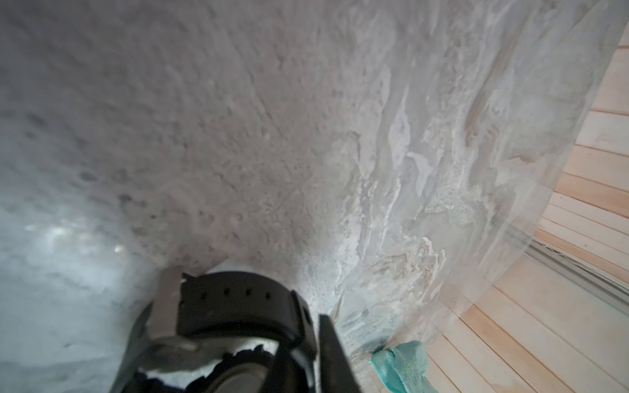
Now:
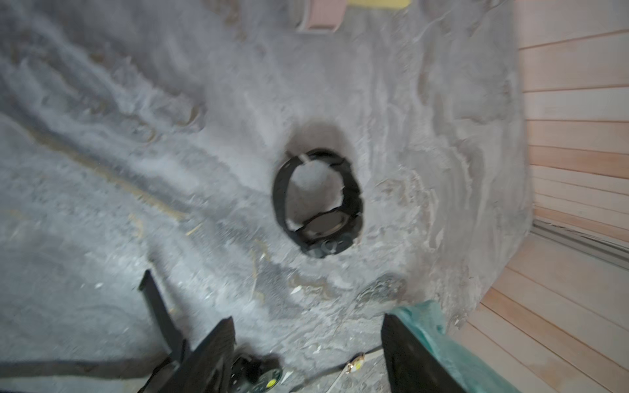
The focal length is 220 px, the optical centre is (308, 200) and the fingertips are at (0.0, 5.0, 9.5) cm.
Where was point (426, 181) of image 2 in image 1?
[438, 243]
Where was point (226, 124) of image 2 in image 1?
out of view
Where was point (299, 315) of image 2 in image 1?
out of view
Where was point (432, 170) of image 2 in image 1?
[450, 229]
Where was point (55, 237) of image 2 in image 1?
out of view
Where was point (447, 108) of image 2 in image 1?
[497, 147]
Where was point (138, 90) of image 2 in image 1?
out of view
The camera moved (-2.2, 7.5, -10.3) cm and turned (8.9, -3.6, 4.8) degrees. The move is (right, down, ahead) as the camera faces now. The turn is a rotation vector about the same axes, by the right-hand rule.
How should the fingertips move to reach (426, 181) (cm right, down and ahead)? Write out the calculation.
In image 1: (438, 243)
Lens distortion: small
With the camera's turn undone = (438, 243) rotated by (-8.9, 3.6, -4.8) degrees = (468, 270)
Shift in y = 270 - 181 = 89 px
Pixels from centre = 270 - 200 = 70 px
Depth = (focal length * move down - pixels from centre * move ahead) / shift = (220 * 7.5 - 70 * (-10.3)) / 89 = (1650 - (-721)) / 89 = 2371 / 89 = 26.6 cm
Right of the camera = (x - centre x) * depth / focal length = (426 - 308) * 26.6 / 220 = 14.3 cm
Down from the camera = (y - centre y) * depth / focal length = (181 - 200) * 26.6 / 220 = -2.3 cm
Offset = (right, down, depth) - fingertips = (14.3, -2.3, 26.6) - (0.0, 5.0, 9.5) = (14.3, -7.3, 17.1) cm
Between the fingers? no
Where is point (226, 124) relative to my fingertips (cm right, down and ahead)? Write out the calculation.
In image 1: out of view, so can't triangulate
Estimated depth ~ 14.5 cm
Right of the camera ~ -5.4 cm
Down from the camera ~ -4.7 cm
Offset = (right, down, depth) - fingertips = (-5.4, -4.7, 14.5) - (0.0, 5.0, 9.5) = (-5.4, -9.7, 5.0) cm
Between the fingers? no
